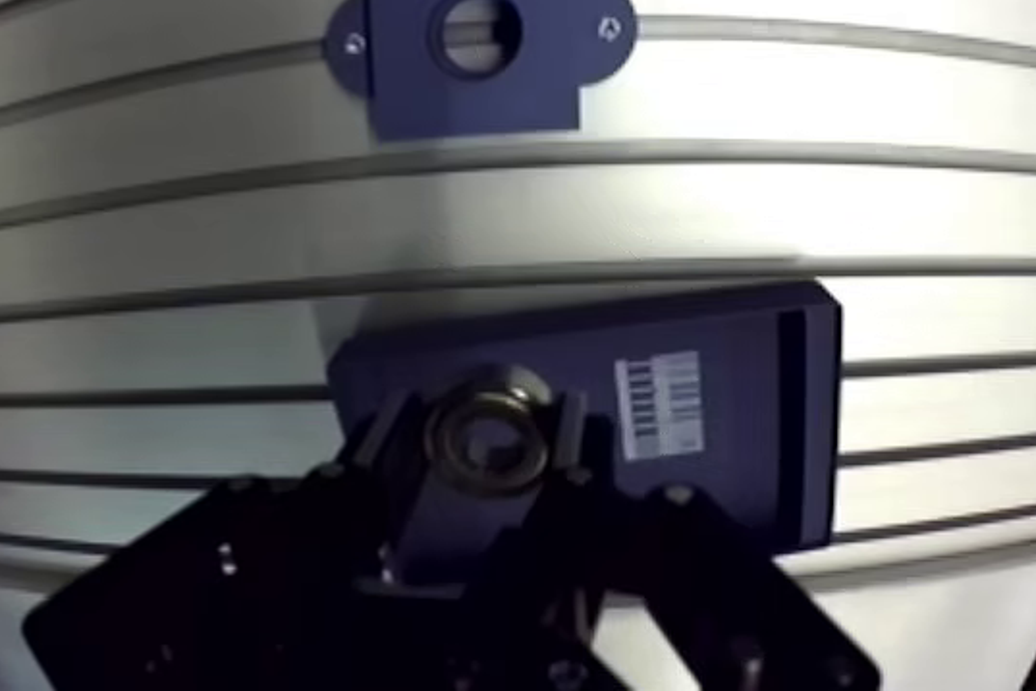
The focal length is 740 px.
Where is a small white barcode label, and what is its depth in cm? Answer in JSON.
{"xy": [658, 383], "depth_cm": 32.0}
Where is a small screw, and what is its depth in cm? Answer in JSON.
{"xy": [608, 29], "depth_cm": 25.7}
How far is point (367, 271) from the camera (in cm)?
29.7
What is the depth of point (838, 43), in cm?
27.7
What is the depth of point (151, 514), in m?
0.34
